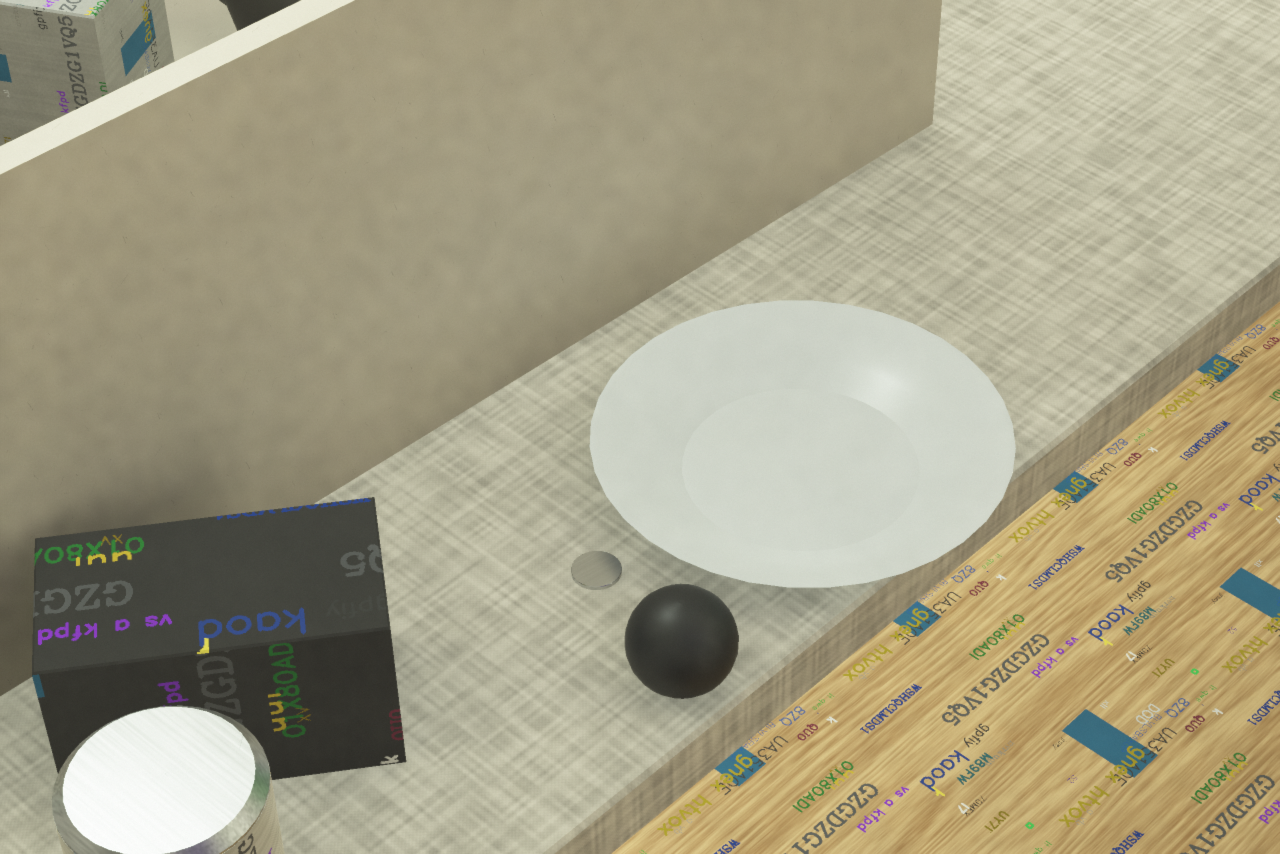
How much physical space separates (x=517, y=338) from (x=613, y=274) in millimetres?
56

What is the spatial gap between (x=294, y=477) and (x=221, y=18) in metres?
0.37

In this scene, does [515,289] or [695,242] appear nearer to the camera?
[515,289]

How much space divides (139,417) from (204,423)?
0.03 m

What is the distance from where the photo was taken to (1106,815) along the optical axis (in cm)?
194.7

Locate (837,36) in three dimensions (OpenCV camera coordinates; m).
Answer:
(0.089, -0.175, 1.122)

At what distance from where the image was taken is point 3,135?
38.83 inches

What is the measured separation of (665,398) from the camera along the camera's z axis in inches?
41.38

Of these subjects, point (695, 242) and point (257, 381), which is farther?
point (695, 242)

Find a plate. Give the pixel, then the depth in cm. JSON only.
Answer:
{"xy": [802, 444], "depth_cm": 104.1}

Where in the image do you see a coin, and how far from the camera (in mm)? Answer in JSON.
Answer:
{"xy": [596, 570], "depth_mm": 991}

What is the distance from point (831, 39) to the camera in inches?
44.10

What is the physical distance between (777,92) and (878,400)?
0.15m

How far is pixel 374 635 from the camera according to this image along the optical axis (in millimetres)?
874

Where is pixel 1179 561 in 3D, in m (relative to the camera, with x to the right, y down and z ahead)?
(0.463, 0.116, 2.150)

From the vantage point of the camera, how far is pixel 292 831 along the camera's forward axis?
0.90 metres

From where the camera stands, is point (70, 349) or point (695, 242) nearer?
point (70, 349)

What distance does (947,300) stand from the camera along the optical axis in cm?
111.5

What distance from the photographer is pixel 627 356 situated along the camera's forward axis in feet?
3.58
